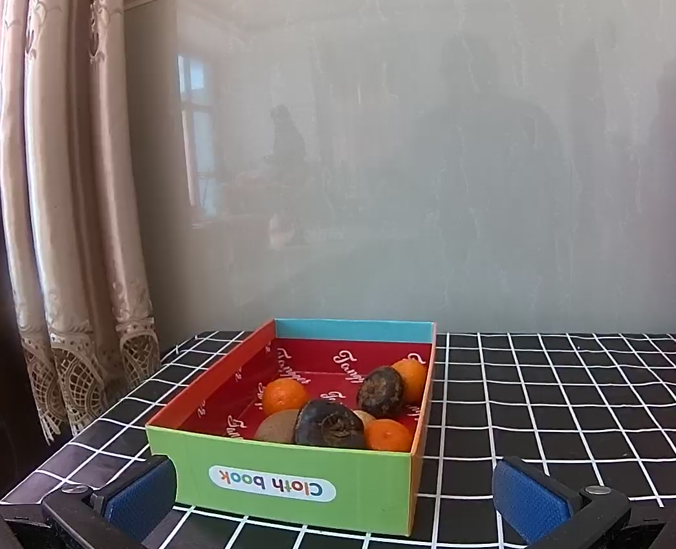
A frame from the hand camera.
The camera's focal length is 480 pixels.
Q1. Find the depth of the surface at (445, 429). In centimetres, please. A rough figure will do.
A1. In this image, the depth of the surface at (445, 429) is roughly 37 centimetres.

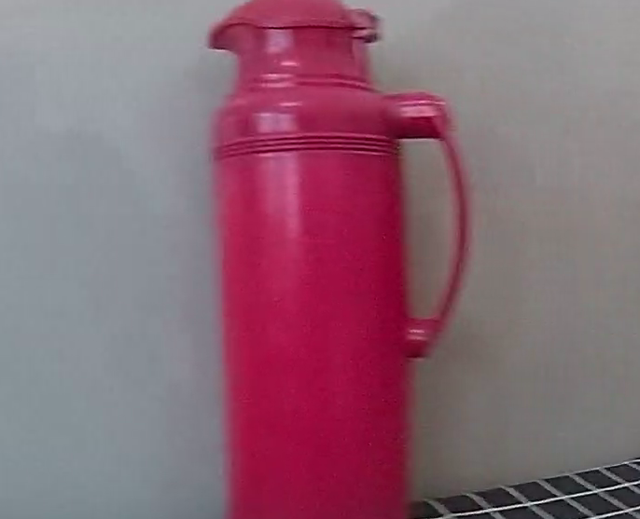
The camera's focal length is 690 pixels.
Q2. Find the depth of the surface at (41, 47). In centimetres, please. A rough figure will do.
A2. In this image, the depth of the surface at (41, 47) is roughly 48 centimetres.

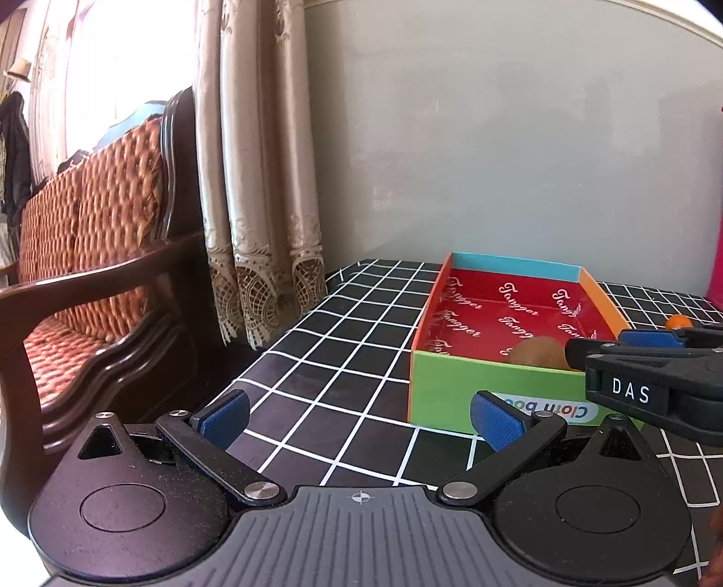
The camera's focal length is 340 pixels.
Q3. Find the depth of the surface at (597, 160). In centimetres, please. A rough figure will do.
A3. In this image, the depth of the surface at (597, 160) is roughly 42 centimetres.

